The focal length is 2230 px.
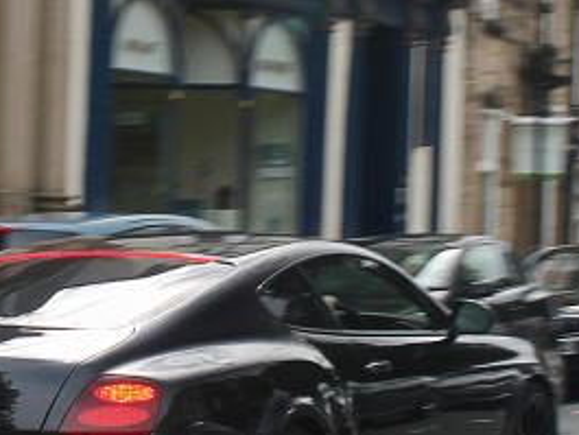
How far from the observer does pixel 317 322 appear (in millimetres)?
8626

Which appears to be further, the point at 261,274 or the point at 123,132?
the point at 123,132

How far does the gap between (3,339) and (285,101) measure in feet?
62.5

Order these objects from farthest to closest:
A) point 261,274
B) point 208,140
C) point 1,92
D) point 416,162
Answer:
1. point 416,162
2. point 208,140
3. point 1,92
4. point 261,274

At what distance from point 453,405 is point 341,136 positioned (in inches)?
724

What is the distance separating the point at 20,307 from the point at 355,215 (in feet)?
67.0

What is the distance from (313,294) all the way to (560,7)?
1273 inches

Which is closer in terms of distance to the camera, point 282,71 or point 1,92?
point 1,92

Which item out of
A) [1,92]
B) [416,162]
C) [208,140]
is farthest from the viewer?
[416,162]

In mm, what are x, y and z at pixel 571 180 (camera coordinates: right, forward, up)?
(4040, 31825, 533)

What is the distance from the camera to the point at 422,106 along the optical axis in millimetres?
30192

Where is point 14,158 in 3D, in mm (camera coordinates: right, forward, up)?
(-2604, 21172, 558)

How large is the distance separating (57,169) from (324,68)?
619 centimetres

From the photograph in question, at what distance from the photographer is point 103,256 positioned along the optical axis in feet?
28.3

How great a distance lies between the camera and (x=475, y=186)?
32898mm

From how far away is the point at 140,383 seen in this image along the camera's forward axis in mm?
7477

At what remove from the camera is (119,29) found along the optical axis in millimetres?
22645

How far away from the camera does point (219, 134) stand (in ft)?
82.5

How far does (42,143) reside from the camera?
2156 cm

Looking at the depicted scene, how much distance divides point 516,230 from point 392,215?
6.71m

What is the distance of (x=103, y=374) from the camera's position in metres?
7.48

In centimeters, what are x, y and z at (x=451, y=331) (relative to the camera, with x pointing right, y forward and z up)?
(70, 966, -49)

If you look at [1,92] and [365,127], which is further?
[365,127]
